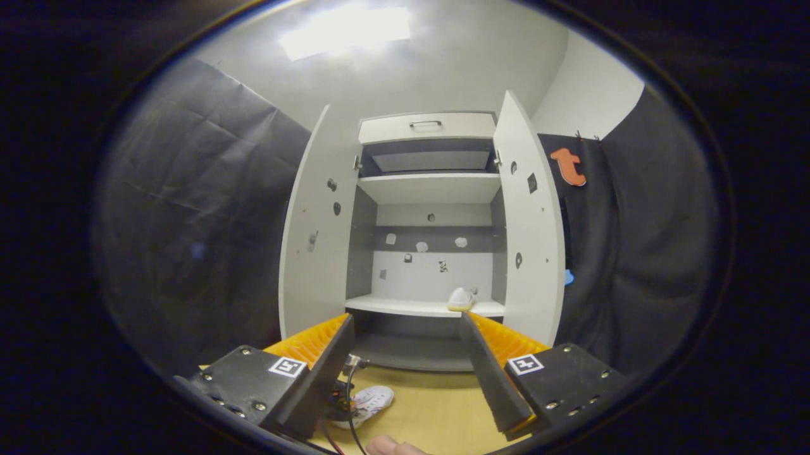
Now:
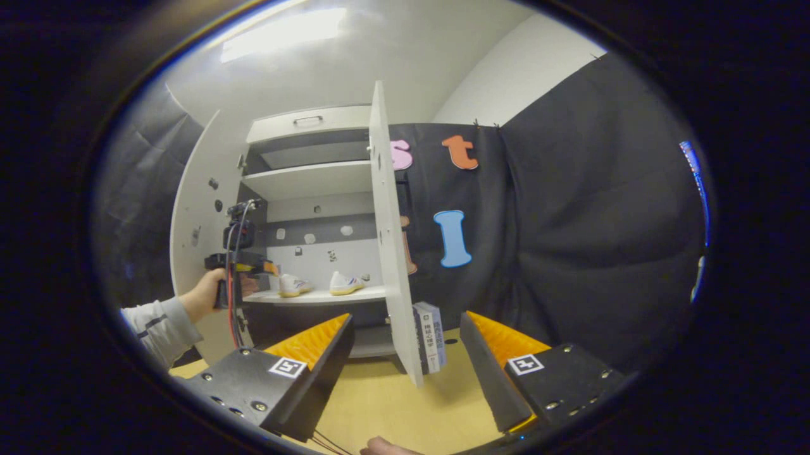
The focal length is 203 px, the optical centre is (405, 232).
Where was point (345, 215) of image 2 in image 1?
[460, 225]
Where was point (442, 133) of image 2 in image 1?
[549, 144]
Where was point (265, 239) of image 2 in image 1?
[374, 243]
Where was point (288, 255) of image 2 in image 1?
[396, 261]
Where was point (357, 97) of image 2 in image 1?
[451, 101]
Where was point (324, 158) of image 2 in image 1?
[440, 165]
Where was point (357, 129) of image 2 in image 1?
[479, 139]
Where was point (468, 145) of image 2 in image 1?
[575, 159]
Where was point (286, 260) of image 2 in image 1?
[394, 266]
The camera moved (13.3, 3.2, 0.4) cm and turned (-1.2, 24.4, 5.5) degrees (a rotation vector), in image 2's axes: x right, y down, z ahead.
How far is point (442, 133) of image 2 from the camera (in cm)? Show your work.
Match in image 1: (549, 144)
Lens distortion: too large to triangulate
Depth ~ 116.8 cm
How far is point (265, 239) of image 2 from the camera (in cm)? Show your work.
Match in image 1: (374, 243)
Lens distortion: too large to triangulate
Depth ~ 76.2 cm
